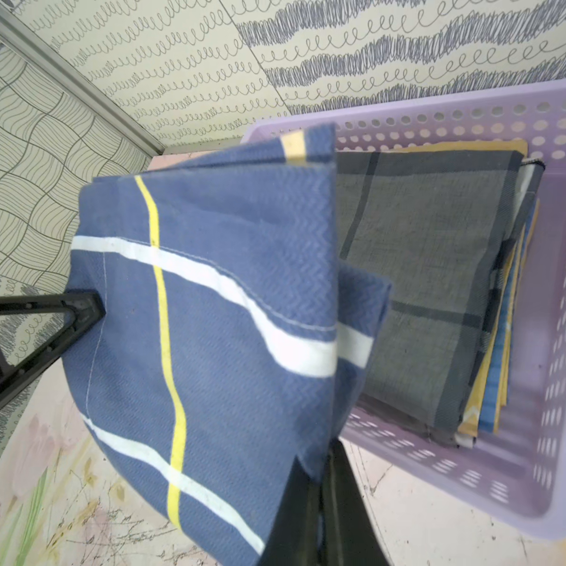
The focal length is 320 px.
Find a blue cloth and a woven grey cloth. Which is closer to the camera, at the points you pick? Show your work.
Blue cloth: pixel (215, 374), depth ≈ 14.2 cm
Woven grey cloth: pixel (423, 207), depth ≈ 25.7 cm
Depths: 14.2 < 25.7
Closer to the camera: blue cloth
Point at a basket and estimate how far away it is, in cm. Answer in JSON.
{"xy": [524, 472], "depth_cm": 21.5}
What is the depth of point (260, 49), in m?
0.388
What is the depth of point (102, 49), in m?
0.486
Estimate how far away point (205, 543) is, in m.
0.157
